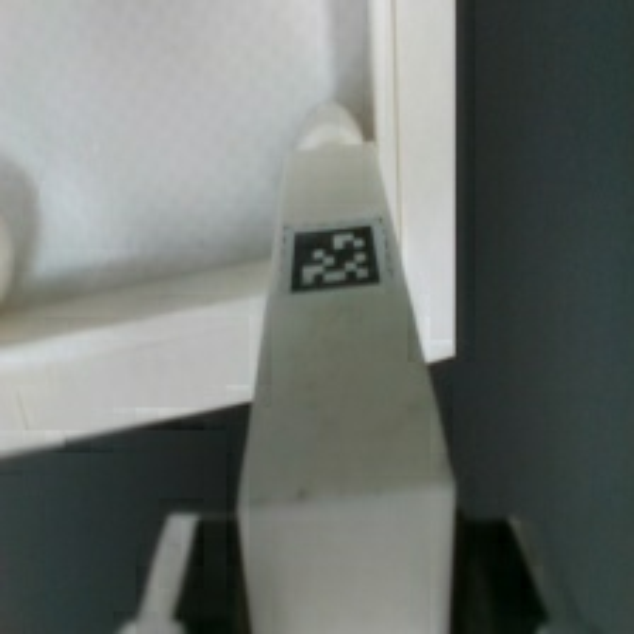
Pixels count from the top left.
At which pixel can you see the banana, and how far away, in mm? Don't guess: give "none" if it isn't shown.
none

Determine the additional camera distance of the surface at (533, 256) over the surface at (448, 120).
43 millimetres

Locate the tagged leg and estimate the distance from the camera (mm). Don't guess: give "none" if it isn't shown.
(341, 369), 75 millimetres

